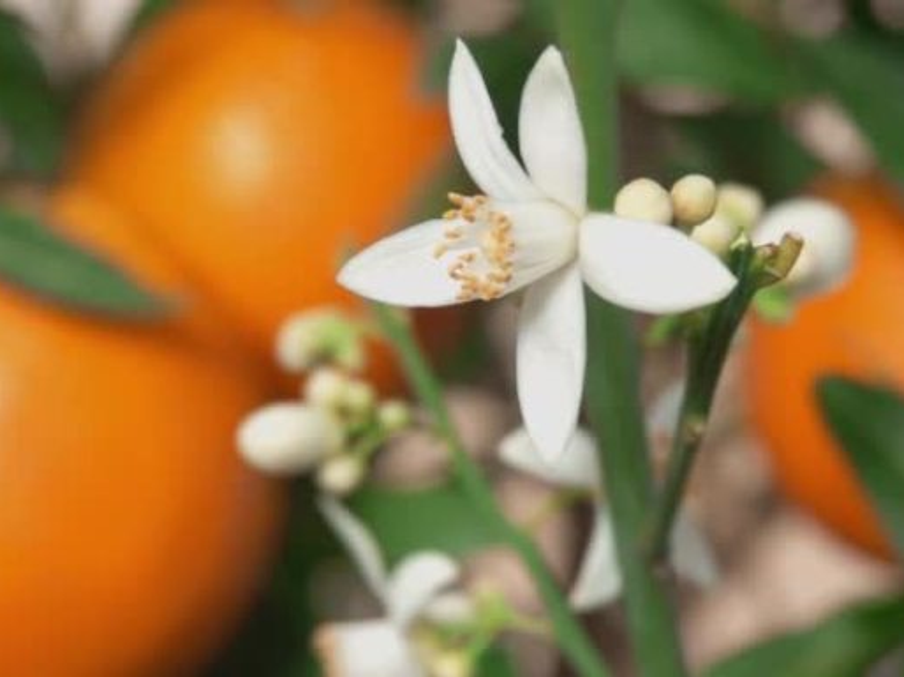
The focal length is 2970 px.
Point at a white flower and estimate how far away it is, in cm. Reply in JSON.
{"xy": [536, 244], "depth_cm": 29.0}
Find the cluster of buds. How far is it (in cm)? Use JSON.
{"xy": [749, 224], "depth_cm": 32.8}
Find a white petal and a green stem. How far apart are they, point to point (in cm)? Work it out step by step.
White petal: at (552, 360), depth ≈ 28.7 cm
Green stem: at (698, 402), depth ≈ 30.0 cm
Difference in the image plane ≈ 1.6 cm
Depth difference = 30.0 - 28.7 = 1.3 cm
Distance = sqrt(difference in the image plane^2 + depth difference^2) = sqrt(1.6^2 + 1.3^2) = 2.1 cm
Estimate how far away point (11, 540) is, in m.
0.417
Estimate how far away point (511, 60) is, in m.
0.447
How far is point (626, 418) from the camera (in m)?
0.310
